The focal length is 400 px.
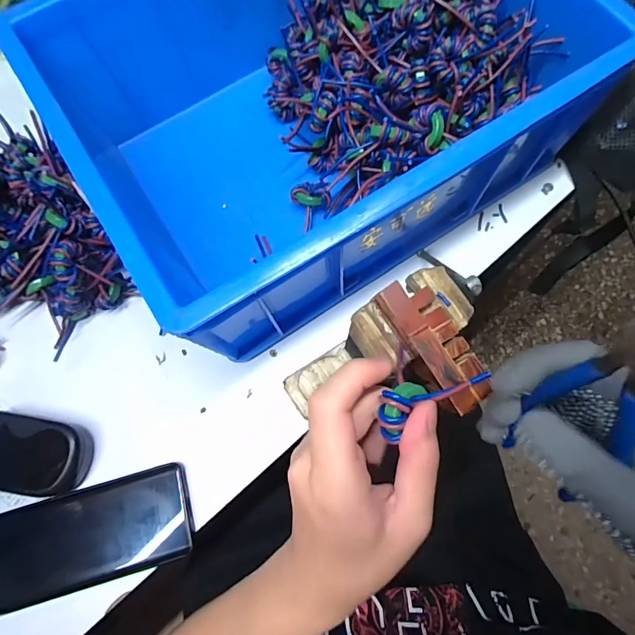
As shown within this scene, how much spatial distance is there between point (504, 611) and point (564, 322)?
35.42 inches

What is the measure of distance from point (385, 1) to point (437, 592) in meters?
0.567

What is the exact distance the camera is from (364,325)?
0.968 feet

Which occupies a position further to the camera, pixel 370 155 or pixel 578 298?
pixel 578 298

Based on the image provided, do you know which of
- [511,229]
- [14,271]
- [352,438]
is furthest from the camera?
[511,229]

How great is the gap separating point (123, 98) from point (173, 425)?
32.7cm

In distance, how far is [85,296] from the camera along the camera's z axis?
387 millimetres

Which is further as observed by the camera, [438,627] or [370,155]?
[438,627]

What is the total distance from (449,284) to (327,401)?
6.40 inches

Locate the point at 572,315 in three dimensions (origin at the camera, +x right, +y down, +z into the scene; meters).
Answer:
(0.715, -0.004, 1.086)

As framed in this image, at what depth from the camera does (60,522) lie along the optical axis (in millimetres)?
361

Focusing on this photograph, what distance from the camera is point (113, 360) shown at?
1.314 ft

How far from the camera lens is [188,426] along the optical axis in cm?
37.6

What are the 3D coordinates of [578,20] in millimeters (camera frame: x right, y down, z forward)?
(213, -241, 318)

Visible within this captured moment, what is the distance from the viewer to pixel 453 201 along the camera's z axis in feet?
1.258

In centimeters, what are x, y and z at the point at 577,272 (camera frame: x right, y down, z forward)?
(75.1, -12.8, 111.8)

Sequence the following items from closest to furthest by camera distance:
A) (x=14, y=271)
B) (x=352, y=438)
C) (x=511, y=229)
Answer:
(x=352, y=438), (x=14, y=271), (x=511, y=229)

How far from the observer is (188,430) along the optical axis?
37.6cm

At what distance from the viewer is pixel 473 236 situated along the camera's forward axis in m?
0.408

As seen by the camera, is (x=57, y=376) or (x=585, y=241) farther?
(x=585, y=241)

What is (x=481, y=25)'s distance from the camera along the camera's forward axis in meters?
0.340

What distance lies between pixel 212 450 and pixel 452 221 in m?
0.316

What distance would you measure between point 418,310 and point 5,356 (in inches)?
15.51
